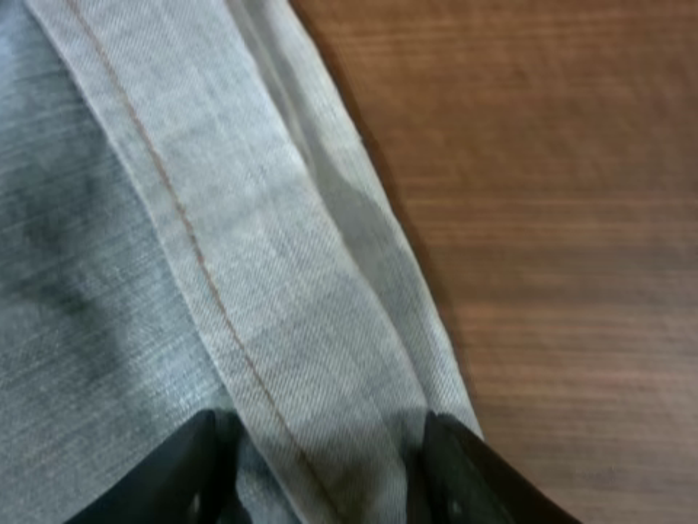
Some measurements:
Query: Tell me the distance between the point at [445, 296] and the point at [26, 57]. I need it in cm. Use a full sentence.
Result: The estimated distance from the point at [26, 57] to the point at [445, 296] is 11.1 cm.
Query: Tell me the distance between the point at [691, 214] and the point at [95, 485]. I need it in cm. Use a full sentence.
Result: The estimated distance from the point at [95, 485] to the point at [691, 214] is 14.3 cm.
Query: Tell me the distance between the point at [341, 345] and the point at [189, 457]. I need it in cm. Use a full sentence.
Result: The estimated distance from the point at [189, 457] to the point at [341, 345] is 3.5 cm.
